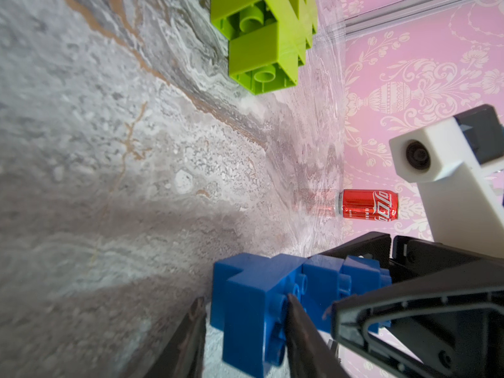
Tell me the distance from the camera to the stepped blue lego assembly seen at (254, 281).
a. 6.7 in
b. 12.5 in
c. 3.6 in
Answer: c.
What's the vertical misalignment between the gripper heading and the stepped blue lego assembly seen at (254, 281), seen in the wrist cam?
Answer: Up 0.5 in.
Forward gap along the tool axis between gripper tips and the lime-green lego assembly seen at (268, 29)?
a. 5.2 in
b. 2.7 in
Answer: b.
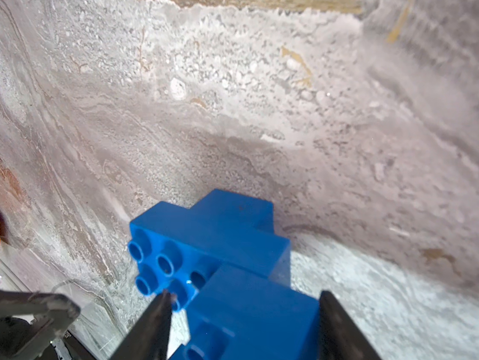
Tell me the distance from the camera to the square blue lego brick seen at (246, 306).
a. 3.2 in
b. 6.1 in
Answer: a.
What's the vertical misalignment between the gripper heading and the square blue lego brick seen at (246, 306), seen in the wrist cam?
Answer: Up 0.6 in.
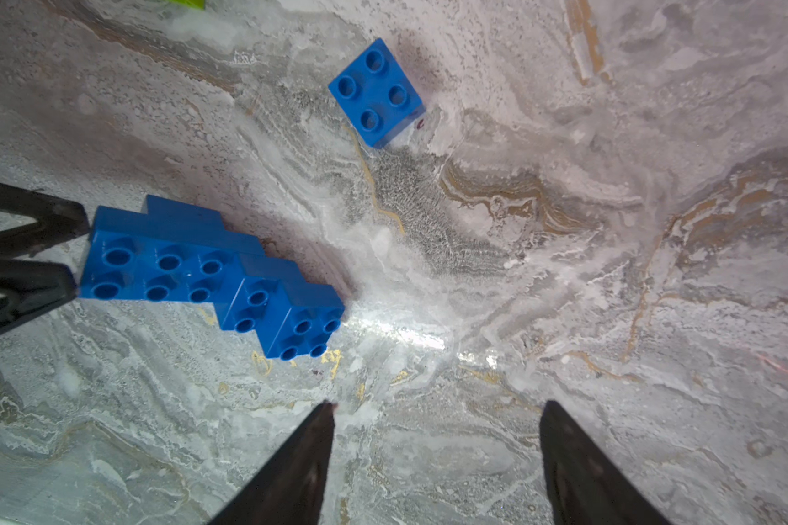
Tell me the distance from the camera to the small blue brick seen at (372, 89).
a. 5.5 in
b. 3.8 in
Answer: a.
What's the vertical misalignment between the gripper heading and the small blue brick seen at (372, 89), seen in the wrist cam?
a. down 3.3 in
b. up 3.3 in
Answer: b.
